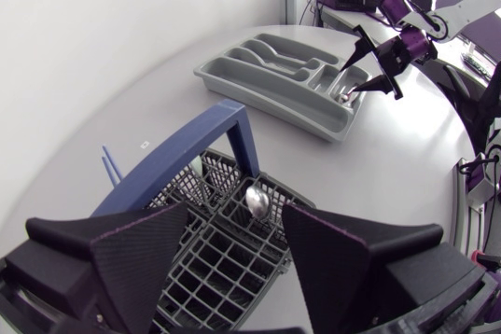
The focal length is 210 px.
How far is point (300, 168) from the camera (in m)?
0.337
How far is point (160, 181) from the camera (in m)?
0.092
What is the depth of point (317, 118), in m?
0.401
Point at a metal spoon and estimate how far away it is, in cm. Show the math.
Pixel: (256, 198)
Edges: (247, 187), (267, 216)
Size in the image = sqrt((267 - 247)^2 + (216 - 187)^2) = 35 px
Physical size ≈ 2.8 cm
Depth = focal length * physical size / size in the image = 210 * 2.8 / 35 = 16.8 cm
